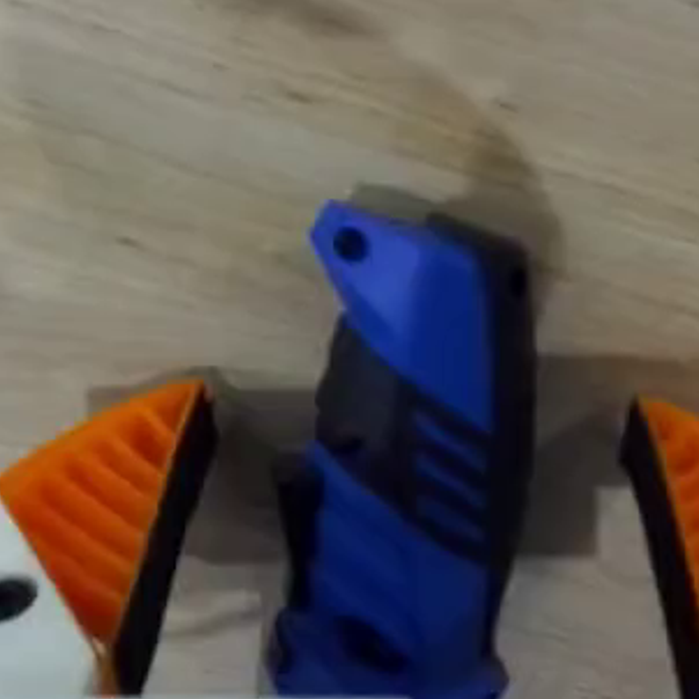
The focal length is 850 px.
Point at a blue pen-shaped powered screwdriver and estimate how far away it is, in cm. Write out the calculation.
Position in the image: (413, 487)
Edge pixels: (292, 496), (523, 520)
Span in the image = √((523 − 292)² + (520 − 496)²) = 232 px
Physical span ≈ 5.0 cm
Depth = focal length × physical span ÷ span in the image = 850 × 5.0 ÷ 232 = 18.3 cm
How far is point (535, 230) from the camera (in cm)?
19.6
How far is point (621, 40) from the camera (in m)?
0.185
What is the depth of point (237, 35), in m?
0.183
